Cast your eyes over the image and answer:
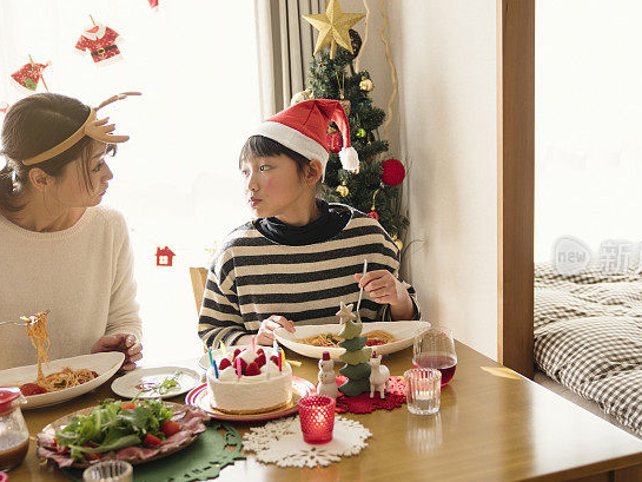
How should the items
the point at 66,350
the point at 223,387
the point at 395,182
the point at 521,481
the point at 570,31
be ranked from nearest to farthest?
the point at 521,481, the point at 223,387, the point at 66,350, the point at 570,31, the point at 395,182

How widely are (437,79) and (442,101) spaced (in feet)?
0.38

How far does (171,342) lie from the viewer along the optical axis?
11.5 ft

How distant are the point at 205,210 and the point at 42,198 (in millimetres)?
1714

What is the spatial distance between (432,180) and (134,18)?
5.48ft

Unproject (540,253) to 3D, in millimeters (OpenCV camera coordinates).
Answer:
(990, 59, 2961)

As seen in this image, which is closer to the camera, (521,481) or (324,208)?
(521,481)

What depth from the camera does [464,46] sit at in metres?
2.68

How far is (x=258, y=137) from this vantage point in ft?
6.28

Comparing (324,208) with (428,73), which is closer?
(324,208)

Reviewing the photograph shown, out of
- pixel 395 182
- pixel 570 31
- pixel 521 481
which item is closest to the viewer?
pixel 521 481

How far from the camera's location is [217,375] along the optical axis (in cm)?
127

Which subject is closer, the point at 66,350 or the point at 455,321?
the point at 66,350

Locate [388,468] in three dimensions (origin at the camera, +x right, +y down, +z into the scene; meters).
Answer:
(0.11, 0.36, 1.04)

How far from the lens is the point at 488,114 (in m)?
2.47

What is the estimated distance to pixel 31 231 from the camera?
5.87ft

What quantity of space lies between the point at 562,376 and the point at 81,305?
1534 mm

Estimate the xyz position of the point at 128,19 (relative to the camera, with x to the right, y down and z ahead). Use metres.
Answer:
(-0.94, -1.08, 3.32)

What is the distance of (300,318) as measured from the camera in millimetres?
1883

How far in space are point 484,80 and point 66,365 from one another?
176 centimetres

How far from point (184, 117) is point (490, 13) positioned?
5.55 feet

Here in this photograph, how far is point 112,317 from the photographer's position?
1952 millimetres

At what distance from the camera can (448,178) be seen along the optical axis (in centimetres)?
302
